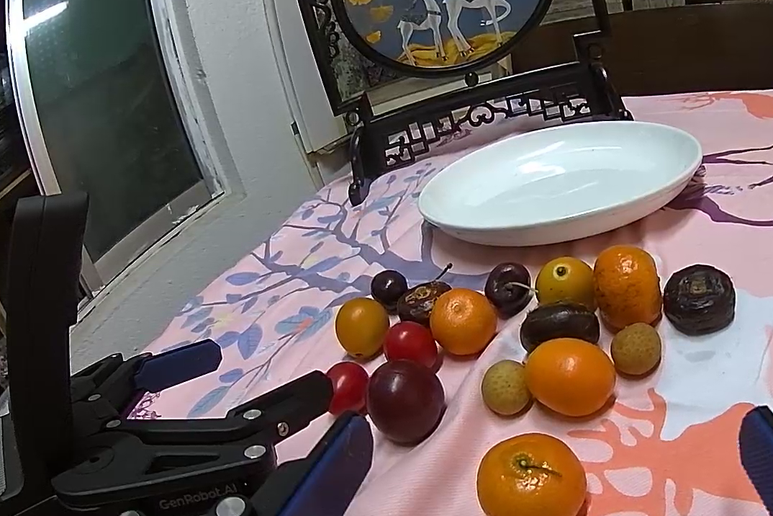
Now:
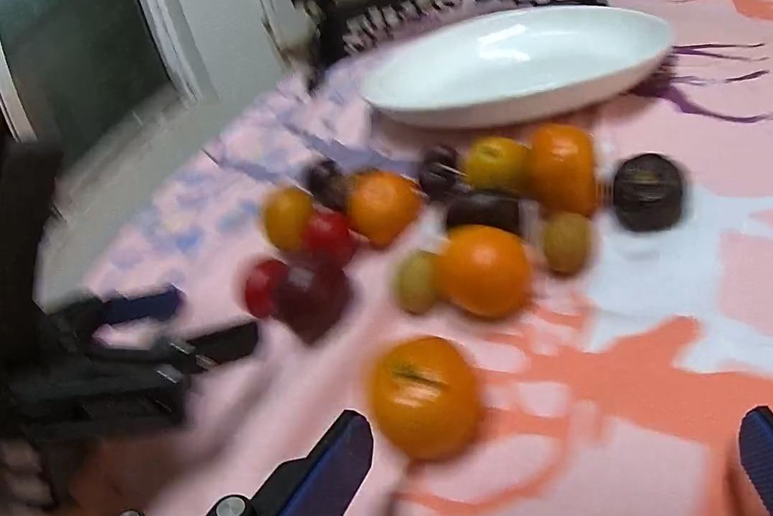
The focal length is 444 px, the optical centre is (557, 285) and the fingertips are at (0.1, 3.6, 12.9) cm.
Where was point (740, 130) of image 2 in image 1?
[768, 233]
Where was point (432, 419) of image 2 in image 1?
[546, 503]
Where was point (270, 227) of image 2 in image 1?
[341, 334]
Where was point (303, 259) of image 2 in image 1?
[387, 366]
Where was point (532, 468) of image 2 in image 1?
out of view
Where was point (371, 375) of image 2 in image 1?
[479, 469]
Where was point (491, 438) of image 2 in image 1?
out of view
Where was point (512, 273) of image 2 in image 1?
[595, 378]
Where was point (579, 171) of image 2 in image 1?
[641, 287]
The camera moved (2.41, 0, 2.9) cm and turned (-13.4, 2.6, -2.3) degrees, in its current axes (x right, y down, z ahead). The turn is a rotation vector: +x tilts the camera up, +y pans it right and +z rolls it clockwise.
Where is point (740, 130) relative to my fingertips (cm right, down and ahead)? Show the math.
Match in image 1: (768, 233)
Lens distortion: too large to triangulate
Depth by eye ≈ 25.0 cm
Right of the camera ≈ 11.5 cm
Down from the camera ≈ -9.8 cm
Offset = (right, down, depth) − fingertips = (11.5, -9.8, 25.0) − (0.1, 3.6, 12.9) = (11.4, -13.4, 12.1) cm
Between the fingers? no
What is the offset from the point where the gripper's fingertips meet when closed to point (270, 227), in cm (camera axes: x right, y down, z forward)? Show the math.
Match in image 1: (341, 334)
Lens distortion: too large to triangulate
Depth by eye ≈ 21.6 cm
Right of the camera ≈ -16.6 cm
Down from the camera ≈ -3.4 cm
Offset = (right, down, depth) − fingertips = (-16.6, -3.4, 21.6) − (0.1, 3.6, 12.9) = (-16.7, -7.0, 8.7) cm
Between the fingers? no
